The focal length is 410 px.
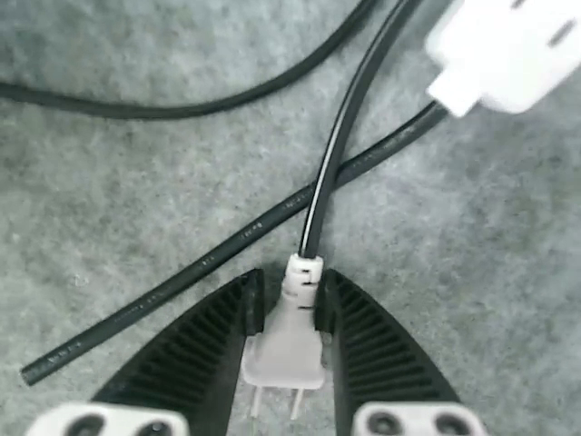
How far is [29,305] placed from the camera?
13.0cm

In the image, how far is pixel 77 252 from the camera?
0.414 feet

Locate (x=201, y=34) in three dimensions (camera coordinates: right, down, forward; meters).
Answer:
(-0.023, -0.049, 0.113)

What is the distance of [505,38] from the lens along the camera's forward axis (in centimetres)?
9.8

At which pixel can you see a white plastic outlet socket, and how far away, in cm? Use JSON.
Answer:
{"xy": [508, 46], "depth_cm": 9.9}

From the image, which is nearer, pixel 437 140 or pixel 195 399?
pixel 195 399

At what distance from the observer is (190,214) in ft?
0.406

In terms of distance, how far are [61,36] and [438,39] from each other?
0.098 m

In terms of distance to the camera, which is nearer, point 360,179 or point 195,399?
point 195,399

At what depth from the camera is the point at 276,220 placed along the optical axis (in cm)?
12.3

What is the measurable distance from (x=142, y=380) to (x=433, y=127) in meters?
0.100

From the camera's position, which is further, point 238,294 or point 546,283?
point 546,283

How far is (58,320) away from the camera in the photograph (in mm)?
132

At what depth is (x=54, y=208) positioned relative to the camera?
0.122 metres

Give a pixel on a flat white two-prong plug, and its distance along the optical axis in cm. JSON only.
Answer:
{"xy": [282, 349], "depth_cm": 12.3}

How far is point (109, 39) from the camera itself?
11.1 cm

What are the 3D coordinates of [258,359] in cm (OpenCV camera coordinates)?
(-0.8, 4.4, 12.4)

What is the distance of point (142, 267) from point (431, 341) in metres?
0.097

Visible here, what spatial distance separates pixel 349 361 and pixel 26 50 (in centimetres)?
11.4
